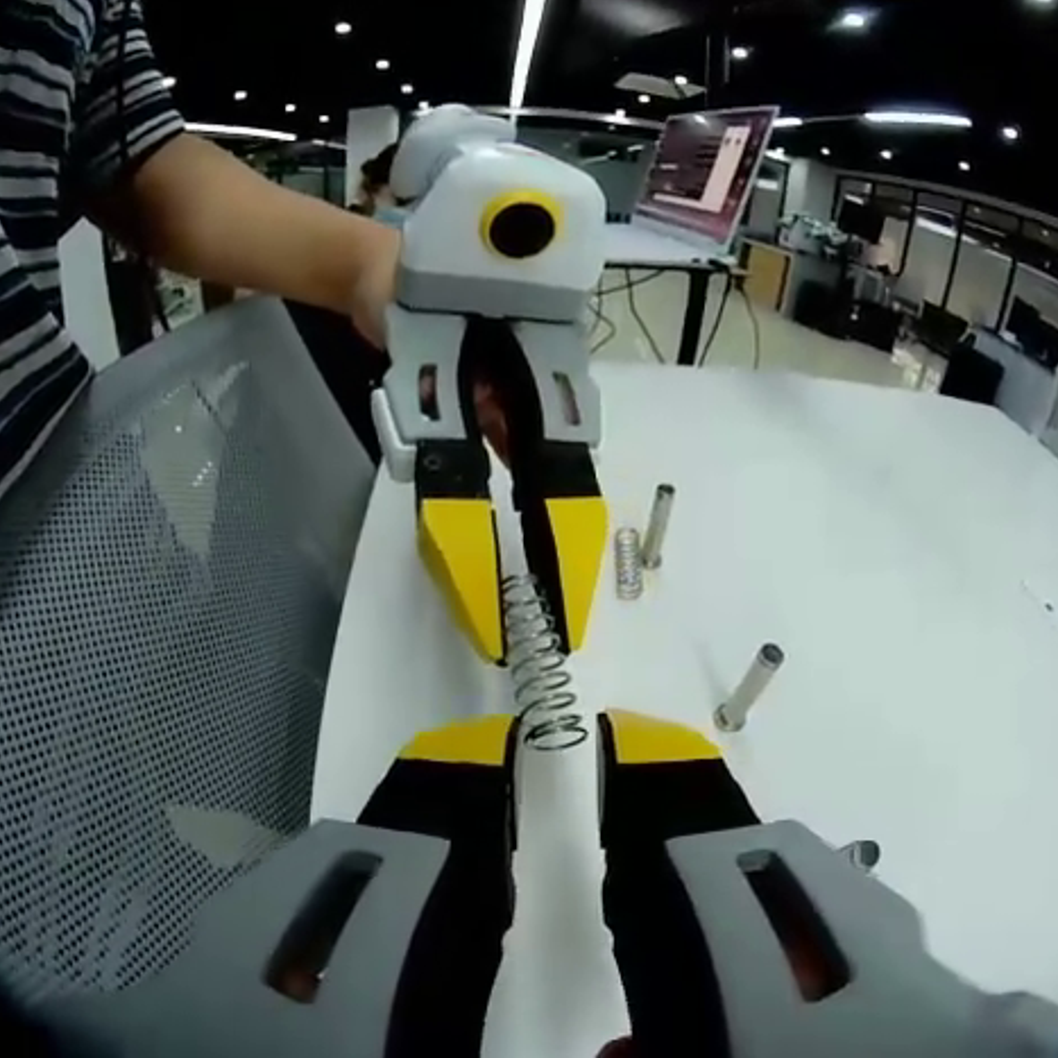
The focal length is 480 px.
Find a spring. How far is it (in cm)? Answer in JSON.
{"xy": [535, 651], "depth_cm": 12.6}
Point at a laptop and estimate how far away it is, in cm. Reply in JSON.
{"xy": [692, 207], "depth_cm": 60.9}
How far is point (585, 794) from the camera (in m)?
0.181
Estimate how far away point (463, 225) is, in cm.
13.8
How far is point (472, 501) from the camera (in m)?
0.140
